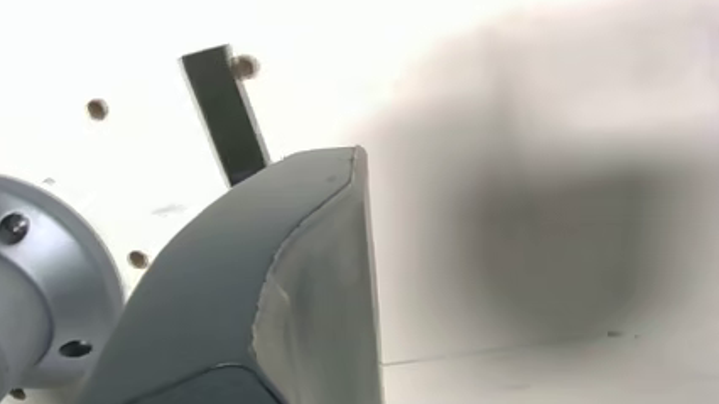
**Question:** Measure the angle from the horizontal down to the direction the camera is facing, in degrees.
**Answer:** 65 deg

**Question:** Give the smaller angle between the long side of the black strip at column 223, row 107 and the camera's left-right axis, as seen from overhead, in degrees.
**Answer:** 75 deg

